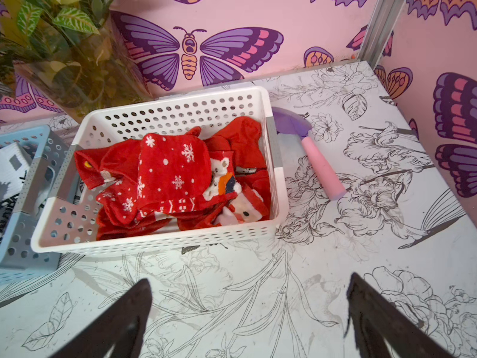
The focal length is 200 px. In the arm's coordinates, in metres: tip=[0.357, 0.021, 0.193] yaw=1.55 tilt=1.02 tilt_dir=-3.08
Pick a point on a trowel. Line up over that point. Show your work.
Trowel: at (321, 161)
Going straight down, the gripper lands at: (268, 301)
Offset right in the picture ≈ 0.089 m
Offset up in the picture ≈ 0.169 m
Picture right, in the arm's axes = (cos(yaw), sin(yaw)) = (cos(1.55), sin(1.55)) = (0.021, 1.000)
Picture up, in the arm's axes = (-sin(yaw), cos(yaw)) = (-1.000, 0.021)
Move = offset right × picture right + offset up × picture up = 0.089 × (0.021, 1.000) + 0.169 × (-1.000, 0.021) = (-0.167, 0.093) m
New position = tip + move = (0.357, 0.021) + (-0.167, 0.093) = (0.190, 0.114) m
Length of the move = √((-0.167)² + 0.093²) = 0.191 m
Already lined up (within 0.02 m)? 0.191 ≥ 0.02, so no
